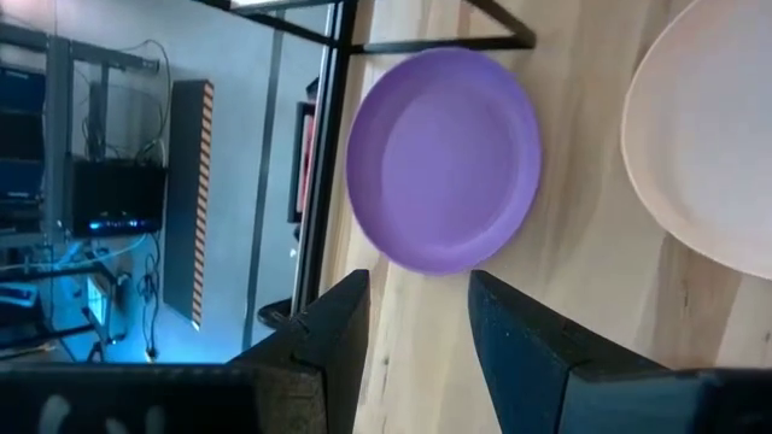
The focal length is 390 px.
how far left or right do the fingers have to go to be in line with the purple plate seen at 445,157 Probably 0.041 meters to the right.
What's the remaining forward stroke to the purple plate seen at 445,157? About 0.262 meters.
